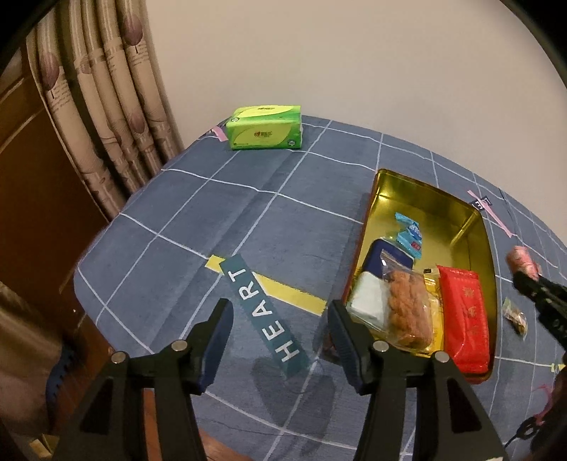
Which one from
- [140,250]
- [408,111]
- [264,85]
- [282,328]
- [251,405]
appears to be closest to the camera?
[251,405]

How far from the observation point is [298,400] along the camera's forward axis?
153 mm

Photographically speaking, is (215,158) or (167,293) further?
(215,158)

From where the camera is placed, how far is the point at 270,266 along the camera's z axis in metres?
0.234

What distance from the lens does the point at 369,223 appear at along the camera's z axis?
0.260 metres

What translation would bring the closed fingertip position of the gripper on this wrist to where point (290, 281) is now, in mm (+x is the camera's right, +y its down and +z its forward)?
(11, 3, 92)

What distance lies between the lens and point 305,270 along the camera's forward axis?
22.9 cm

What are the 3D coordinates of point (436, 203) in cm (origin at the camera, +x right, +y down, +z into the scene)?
(22.6, -6.0, 25.0)

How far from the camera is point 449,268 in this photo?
17.1 centimetres

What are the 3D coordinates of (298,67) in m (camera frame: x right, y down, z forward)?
(0.043, -0.413, 0.381)

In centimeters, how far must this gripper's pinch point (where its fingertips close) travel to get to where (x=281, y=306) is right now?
8.2

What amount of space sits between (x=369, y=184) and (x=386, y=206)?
5.2cm

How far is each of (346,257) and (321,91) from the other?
411 mm

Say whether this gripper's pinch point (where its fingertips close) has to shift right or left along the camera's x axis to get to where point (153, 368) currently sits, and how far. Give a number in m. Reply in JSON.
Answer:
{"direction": "left", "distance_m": 0.048}

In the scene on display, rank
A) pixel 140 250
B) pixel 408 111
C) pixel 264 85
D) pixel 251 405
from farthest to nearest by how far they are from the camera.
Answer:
pixel 264 85 → pixel 408 111 → pixel 140 250 → pixel 251 405

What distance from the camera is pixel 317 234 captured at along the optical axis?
0.842 feet

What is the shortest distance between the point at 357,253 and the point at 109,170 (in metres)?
0.793

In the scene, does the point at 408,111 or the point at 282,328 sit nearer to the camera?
the point at 282,328

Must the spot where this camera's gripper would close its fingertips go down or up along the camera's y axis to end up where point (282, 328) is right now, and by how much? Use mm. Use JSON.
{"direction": "down", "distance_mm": 44}

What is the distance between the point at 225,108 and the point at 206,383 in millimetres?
688

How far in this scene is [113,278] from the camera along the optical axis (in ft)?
0.753

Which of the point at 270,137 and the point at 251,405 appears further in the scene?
the point at 270,137

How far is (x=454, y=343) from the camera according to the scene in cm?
11.8

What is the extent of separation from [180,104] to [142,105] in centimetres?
15.1

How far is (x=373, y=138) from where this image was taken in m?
0.400

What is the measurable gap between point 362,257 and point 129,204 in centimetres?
38.0

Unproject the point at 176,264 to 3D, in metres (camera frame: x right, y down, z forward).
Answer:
(-0.124, 0.023, 0.240)
